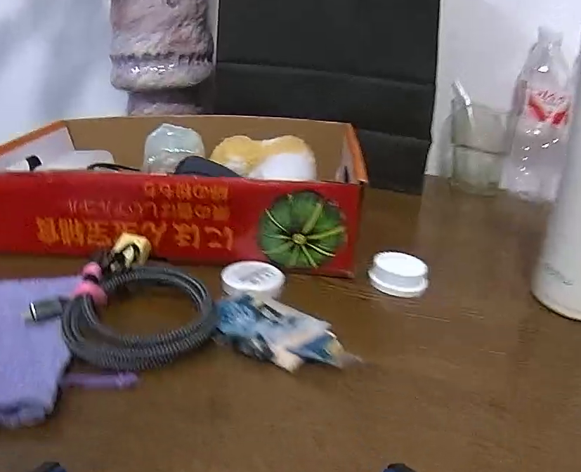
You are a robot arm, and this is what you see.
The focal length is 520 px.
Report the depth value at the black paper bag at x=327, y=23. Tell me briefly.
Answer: Close to 21.6 in.
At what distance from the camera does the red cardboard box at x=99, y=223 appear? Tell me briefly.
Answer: Approximately 14.1 in.
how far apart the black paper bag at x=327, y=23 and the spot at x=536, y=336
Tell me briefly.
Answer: My estimate is 15.5 in.
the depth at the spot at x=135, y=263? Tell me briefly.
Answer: Estimated at 13.4 in.
